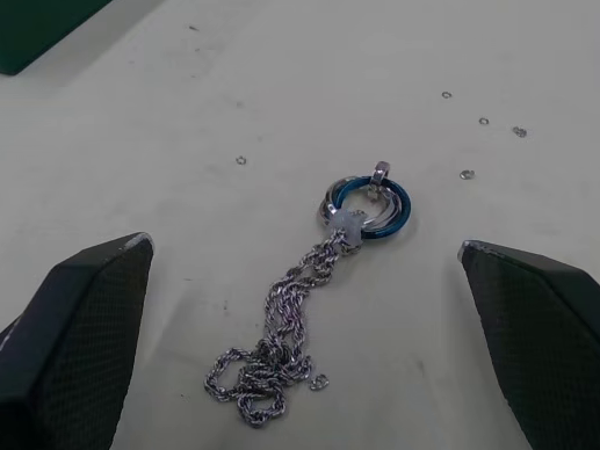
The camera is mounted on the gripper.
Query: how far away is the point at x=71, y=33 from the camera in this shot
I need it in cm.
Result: That's 19.4 cm.
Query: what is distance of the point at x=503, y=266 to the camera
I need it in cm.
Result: 8.8 cm, roughly.
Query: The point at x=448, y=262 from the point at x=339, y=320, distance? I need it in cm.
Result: They're about 3.3 cm apart.
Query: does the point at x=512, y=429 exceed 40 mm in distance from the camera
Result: yep
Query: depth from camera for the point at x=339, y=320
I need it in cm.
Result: Its depth is about 10.7 cm.
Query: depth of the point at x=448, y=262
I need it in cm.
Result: Close to 11.7 cm.
